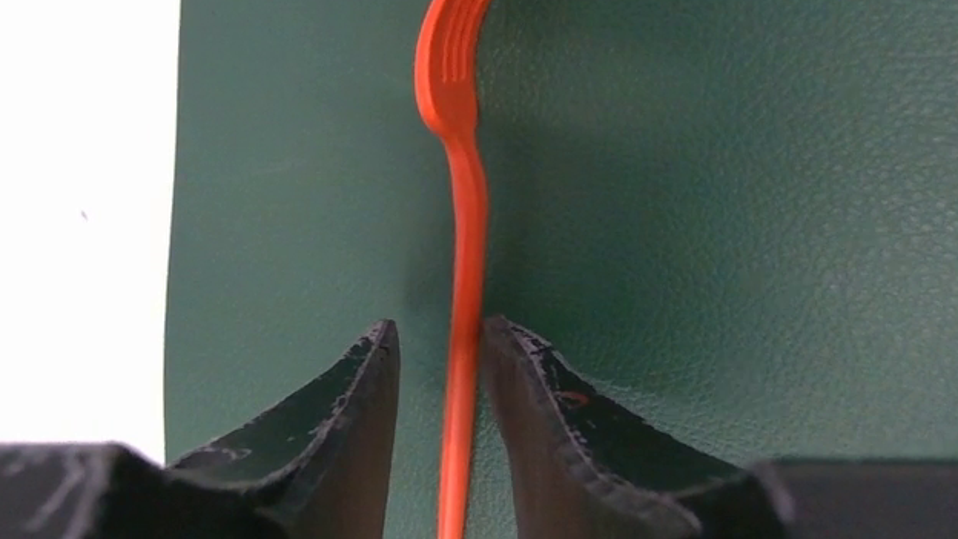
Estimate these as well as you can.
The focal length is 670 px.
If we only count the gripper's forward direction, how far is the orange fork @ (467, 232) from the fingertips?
1.0 centimetres
